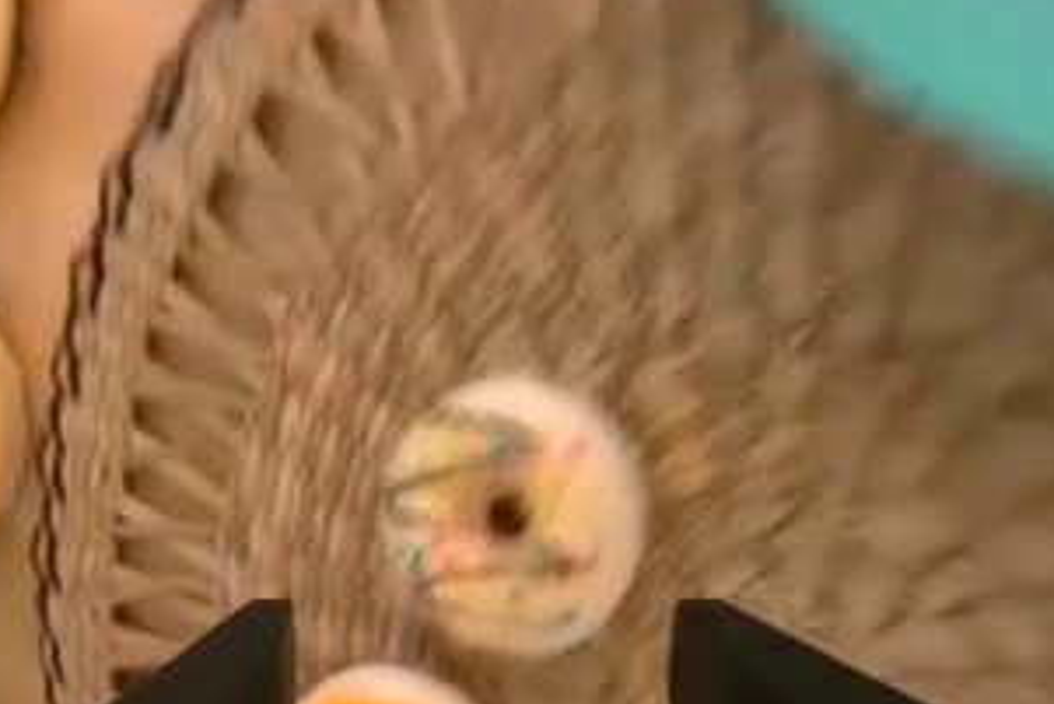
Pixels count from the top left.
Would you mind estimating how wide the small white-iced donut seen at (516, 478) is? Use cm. 4.6cm, roughly.
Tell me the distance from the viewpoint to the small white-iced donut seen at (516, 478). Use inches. The camera is 7.6in from the small white-iced donut seen at (516, 478).
